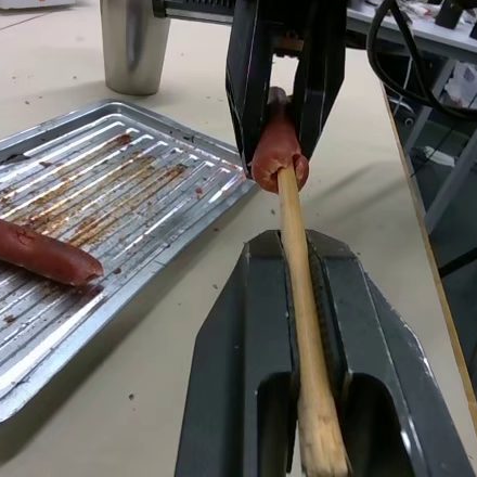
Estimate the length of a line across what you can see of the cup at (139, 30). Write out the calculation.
Physical span ≈ 5.6 cm
Opposite edges: (102, 33), (168, 29)
Span in the image = sqrt((168 - 102)^2 + (33 - 29)^2) = 66 px
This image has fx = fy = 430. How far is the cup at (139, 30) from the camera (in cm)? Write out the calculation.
Depth = focal length * physical span / span in the image = 430 * 5.6 / 66 = 36.5 cm
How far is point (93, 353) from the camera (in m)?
0.168
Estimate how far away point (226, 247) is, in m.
0.234
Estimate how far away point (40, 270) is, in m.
0.189
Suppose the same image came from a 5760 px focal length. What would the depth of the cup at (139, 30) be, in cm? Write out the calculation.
Depth = focal length * physical span / span in the image = 5760 * 5.6 / 66 = 488.7 cm
